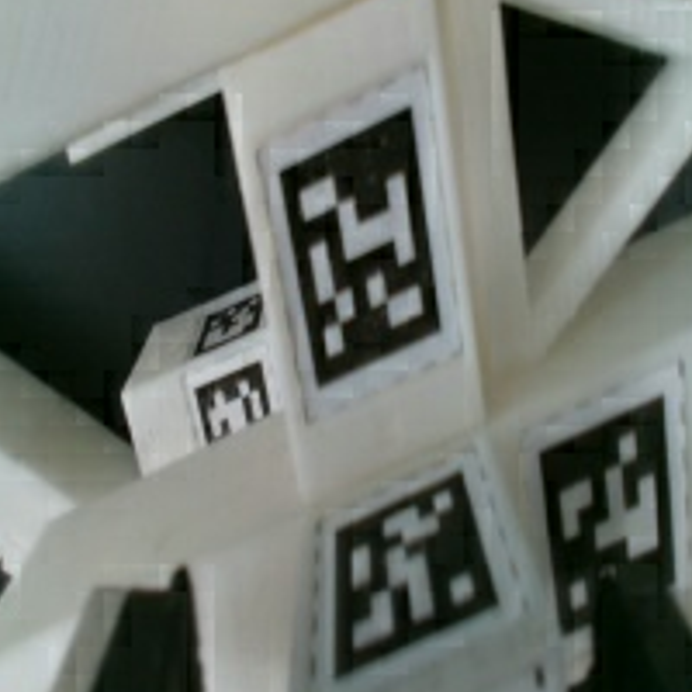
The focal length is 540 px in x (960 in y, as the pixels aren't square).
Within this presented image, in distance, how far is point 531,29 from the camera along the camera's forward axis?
169 millimetres

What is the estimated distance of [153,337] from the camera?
182mm

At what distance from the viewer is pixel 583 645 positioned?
3.69 inches

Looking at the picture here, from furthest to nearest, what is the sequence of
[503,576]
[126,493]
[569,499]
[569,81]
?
[569,81], [126,493], [569,499], [503,576]

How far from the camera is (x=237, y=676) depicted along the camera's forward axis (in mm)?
93

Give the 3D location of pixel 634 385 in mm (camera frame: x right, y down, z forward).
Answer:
(46, 4, 86)

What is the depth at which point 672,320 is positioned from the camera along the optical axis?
0.088 m

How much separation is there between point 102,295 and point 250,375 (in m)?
0.062

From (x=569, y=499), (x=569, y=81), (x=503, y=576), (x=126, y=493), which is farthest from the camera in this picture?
(x=569, y=81)

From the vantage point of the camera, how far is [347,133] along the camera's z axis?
8.0cm

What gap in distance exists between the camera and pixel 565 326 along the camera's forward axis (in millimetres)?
97

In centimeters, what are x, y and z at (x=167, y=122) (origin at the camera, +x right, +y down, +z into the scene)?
(-5.7, -4.0, 17.7)

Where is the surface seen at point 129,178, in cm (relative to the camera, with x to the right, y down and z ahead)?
(-7.0, -3.1, 18.0)

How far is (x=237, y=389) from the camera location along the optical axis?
0.161 m

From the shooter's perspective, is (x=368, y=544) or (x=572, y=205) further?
(x=572, y=205)

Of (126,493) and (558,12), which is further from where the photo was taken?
(126,493)

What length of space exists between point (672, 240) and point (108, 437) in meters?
0.173

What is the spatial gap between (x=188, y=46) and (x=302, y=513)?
0.043 meters

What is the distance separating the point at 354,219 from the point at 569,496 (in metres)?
0.044

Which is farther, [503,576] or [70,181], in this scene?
[70,181]

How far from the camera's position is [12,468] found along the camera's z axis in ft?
0.552

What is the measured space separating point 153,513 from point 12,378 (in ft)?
0.369

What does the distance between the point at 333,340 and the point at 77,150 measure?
10.3 centimetres
